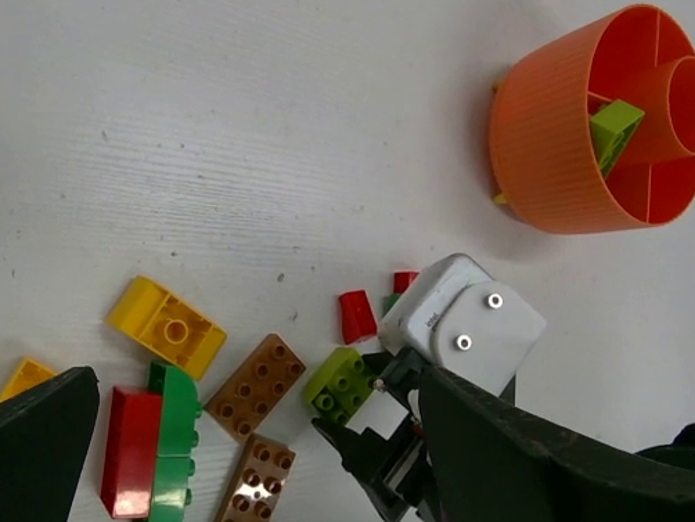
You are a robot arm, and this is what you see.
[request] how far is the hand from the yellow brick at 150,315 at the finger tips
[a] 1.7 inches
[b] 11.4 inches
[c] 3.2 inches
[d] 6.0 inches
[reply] [d] 6.0 inches
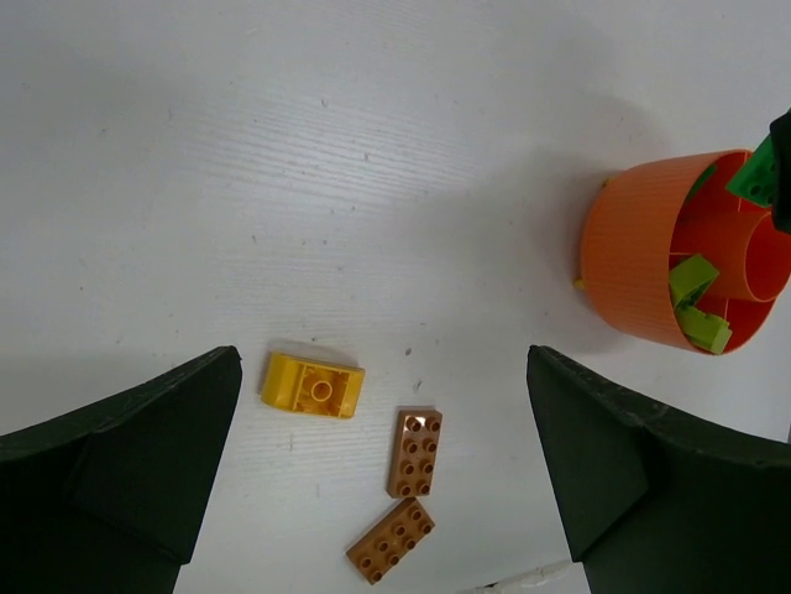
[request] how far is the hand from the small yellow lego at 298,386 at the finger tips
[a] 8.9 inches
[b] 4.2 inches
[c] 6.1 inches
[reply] [c] 6.1 inches
